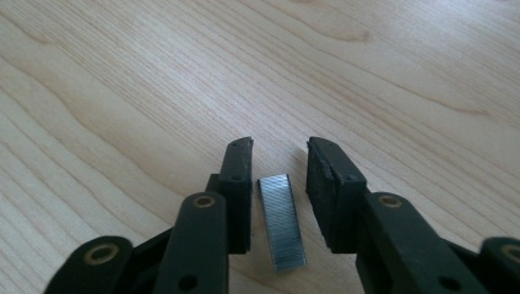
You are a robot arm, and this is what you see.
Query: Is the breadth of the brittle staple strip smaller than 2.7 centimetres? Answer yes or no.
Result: yes
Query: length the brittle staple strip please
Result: 3.5 centimetres
